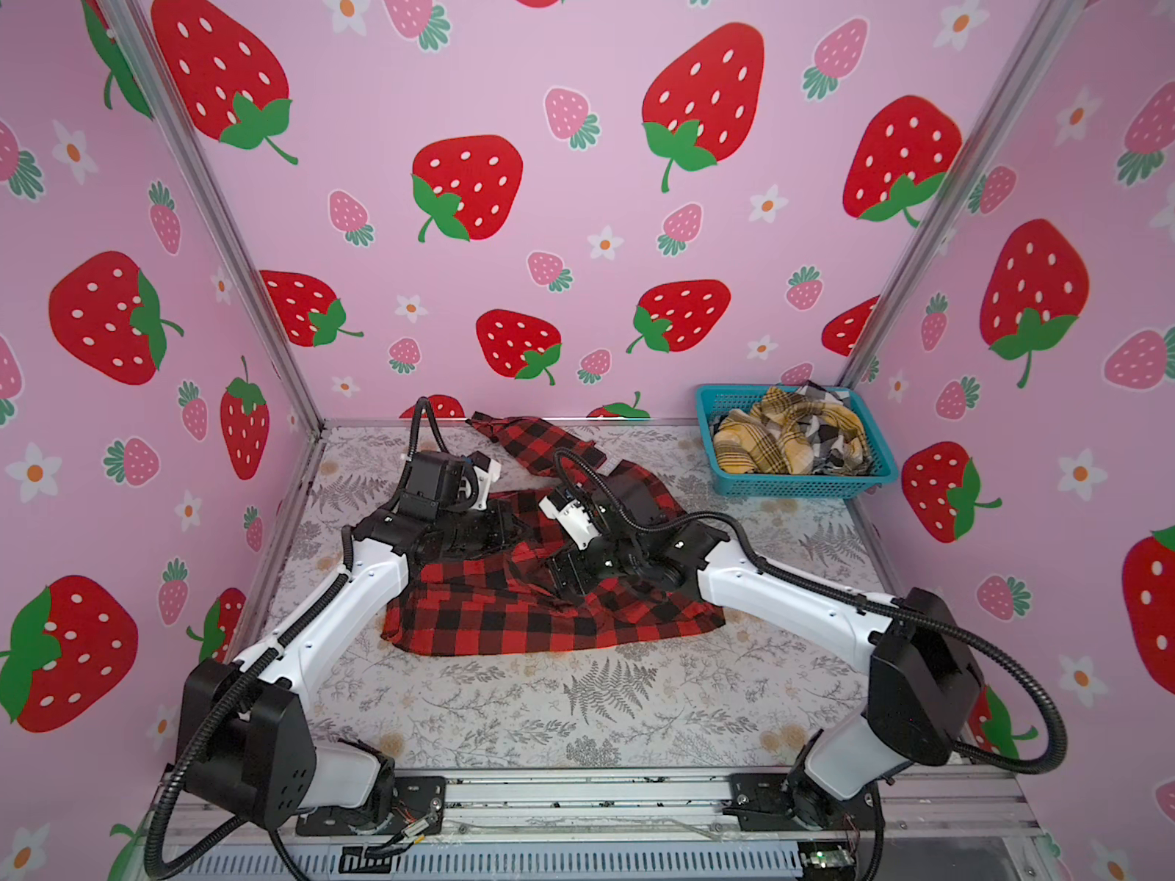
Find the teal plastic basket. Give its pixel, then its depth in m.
(806, 440), 1.069 m
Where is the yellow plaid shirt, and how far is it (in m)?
(784, 434), 1.077 m
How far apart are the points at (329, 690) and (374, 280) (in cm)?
72.5
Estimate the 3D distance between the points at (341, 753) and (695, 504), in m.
0.769
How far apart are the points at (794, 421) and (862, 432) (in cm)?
12.8
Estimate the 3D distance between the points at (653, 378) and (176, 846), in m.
1.131
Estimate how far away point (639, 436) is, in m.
1.219
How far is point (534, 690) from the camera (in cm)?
86.1
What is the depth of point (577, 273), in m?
0.996
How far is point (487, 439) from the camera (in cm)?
119.7
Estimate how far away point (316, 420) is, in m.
1.243
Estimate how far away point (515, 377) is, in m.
1.182
